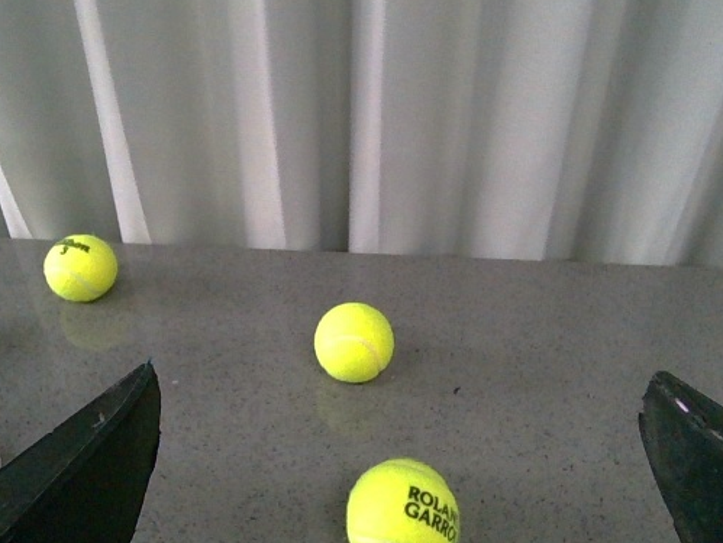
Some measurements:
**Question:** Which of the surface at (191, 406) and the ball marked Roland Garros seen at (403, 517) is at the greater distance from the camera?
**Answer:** The surface at (191, 406)

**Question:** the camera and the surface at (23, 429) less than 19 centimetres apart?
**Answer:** No

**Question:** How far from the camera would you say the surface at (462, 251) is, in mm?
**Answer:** ~732 millimetres

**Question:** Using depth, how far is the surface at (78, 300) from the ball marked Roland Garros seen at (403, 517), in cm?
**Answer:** ~42.3 centimetres

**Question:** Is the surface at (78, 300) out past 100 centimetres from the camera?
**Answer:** No

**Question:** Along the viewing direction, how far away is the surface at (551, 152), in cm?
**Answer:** ~62.4 centimetres

